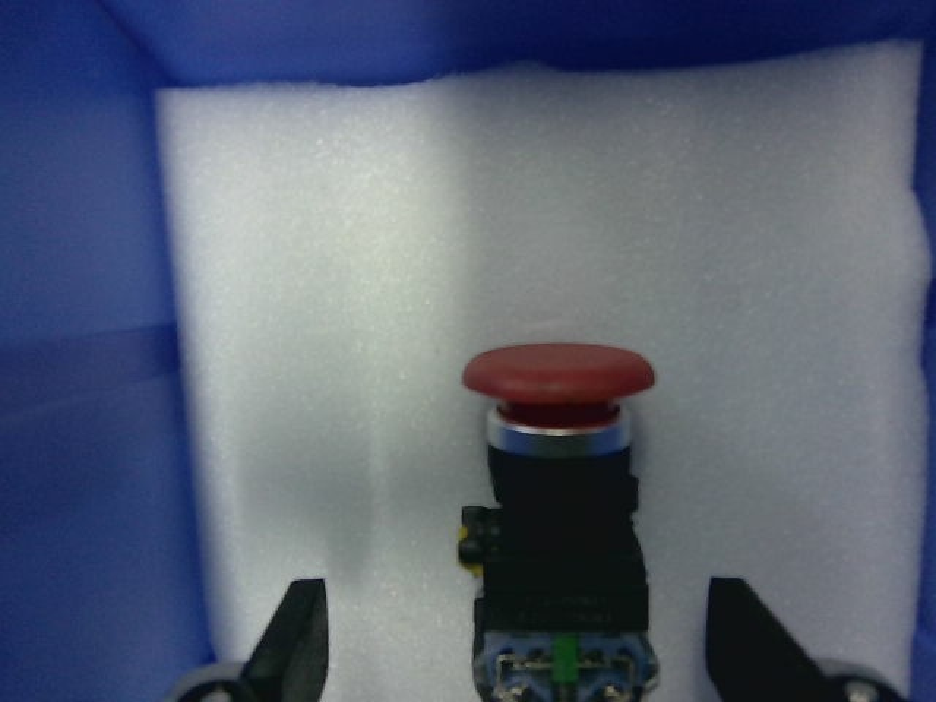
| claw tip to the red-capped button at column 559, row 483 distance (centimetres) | 4 |
